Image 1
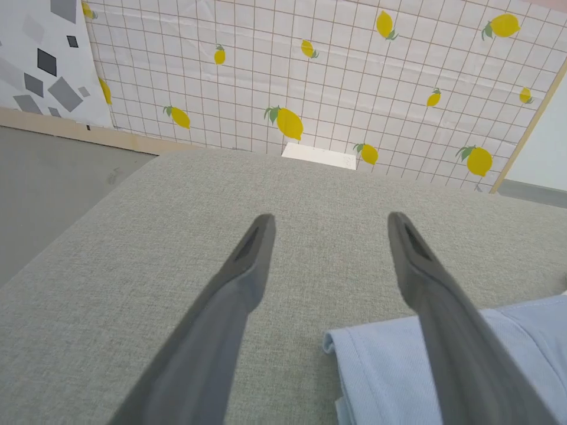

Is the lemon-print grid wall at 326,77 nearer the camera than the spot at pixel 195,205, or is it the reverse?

Going with the spot at pixel 195,205.

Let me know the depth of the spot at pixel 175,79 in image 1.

Looks like 81.2cm.

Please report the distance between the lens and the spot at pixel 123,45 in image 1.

I'd say 78.2cm.

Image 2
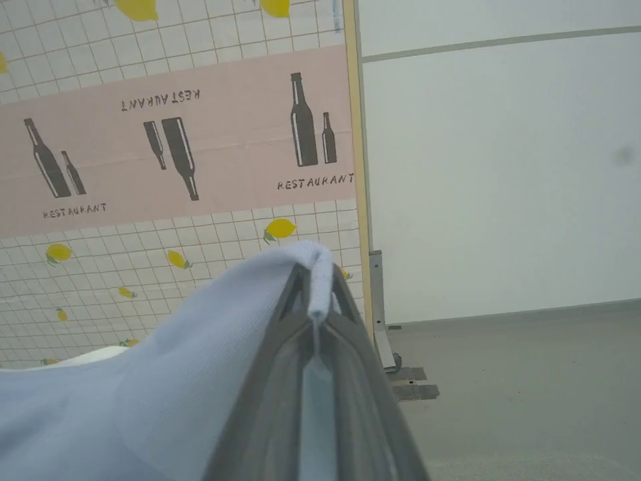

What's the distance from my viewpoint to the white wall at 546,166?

Somewhere near 84.4cm.

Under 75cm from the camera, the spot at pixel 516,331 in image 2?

nope

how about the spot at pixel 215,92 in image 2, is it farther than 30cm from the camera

yep

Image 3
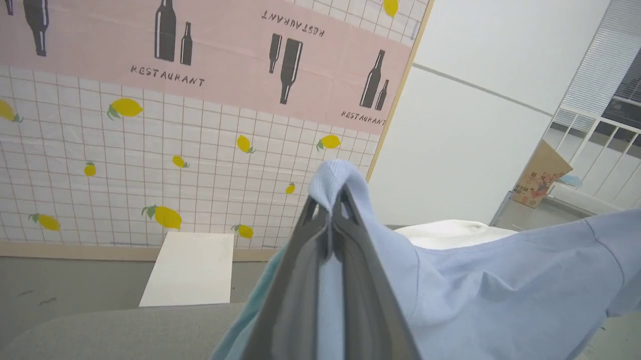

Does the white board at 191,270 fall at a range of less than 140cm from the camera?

yep

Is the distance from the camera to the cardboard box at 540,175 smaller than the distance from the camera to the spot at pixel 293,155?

nope

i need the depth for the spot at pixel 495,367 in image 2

The spot at pixel 495,367 in image 2 sits about 95.9cm away.

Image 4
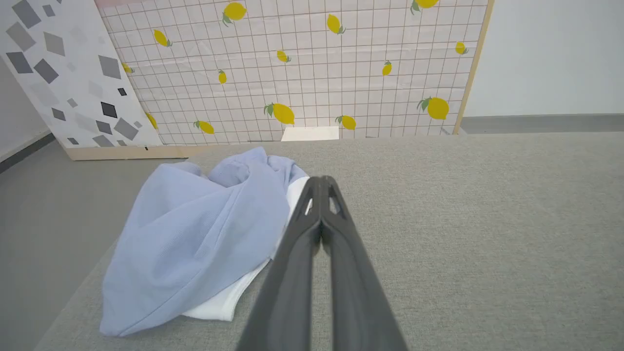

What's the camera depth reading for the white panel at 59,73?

About 85.3cm from the camera.

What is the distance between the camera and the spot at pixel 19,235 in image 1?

Maybe 70.3cm.

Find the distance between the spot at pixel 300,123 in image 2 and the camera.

Depth: 63.0cm.

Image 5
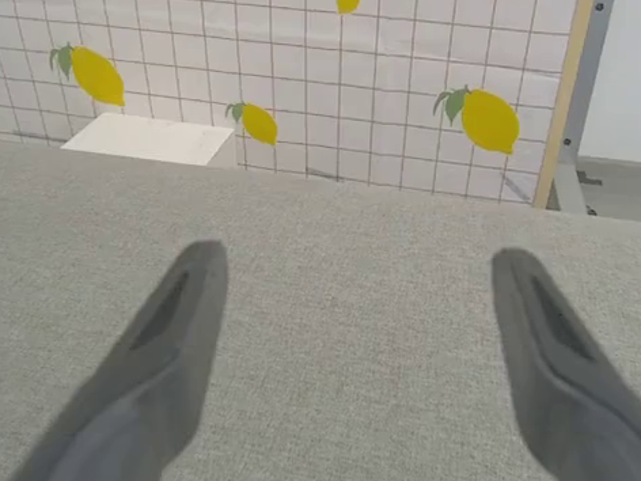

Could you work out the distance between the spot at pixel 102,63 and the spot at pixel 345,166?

It comes to 37.3cm.

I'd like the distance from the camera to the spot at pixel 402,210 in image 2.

Roughly 90.4cm from the viewpoint.

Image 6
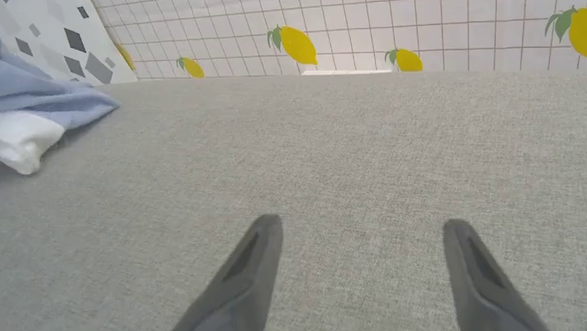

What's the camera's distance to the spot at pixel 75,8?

Its depth is about 112.9cm.

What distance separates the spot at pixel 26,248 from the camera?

It's roughly 23.8cm from the lens.

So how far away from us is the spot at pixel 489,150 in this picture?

That's 20.4cm.

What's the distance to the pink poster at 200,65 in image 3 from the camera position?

About 61.3cm.

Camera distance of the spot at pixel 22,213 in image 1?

75.4cm.

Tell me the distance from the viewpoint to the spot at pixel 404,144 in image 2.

Its depth is about 82.4cm.

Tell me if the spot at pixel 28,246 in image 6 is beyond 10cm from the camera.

yep

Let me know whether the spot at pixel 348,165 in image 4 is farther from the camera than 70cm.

nope

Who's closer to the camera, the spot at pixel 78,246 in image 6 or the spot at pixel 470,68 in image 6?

That's the spot at pixel 78,246 in image 6.

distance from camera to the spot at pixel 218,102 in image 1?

The camera is 82.7cm from the spot at pixel 218,102 in image 1.

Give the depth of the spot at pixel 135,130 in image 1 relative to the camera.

About 93.8cm.

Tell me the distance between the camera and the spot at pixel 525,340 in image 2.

I'd estimate 102.1cm.

